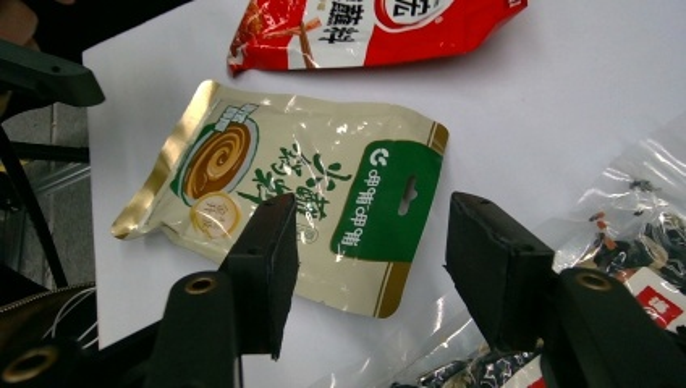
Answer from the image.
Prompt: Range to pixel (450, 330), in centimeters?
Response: Roughly 15.2 cm.

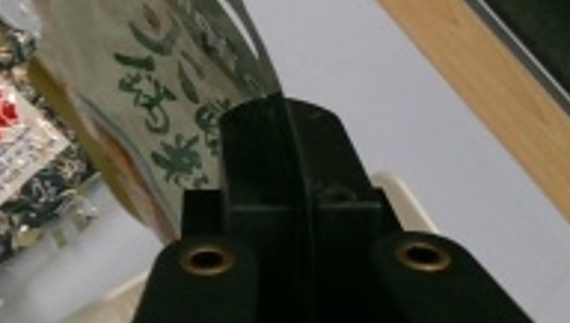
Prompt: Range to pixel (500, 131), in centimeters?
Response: Roughly 44.6 cm.

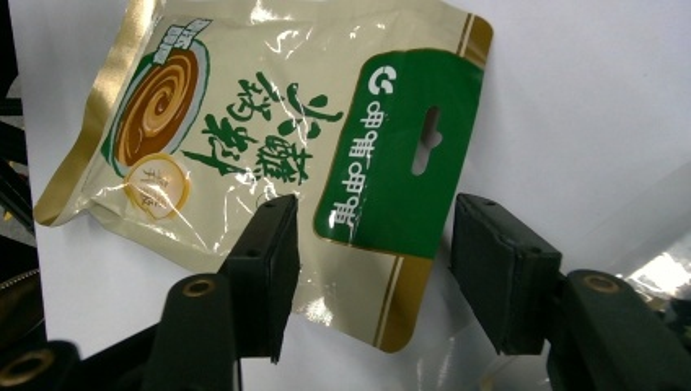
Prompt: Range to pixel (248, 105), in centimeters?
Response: Roughly 14.7 cm.

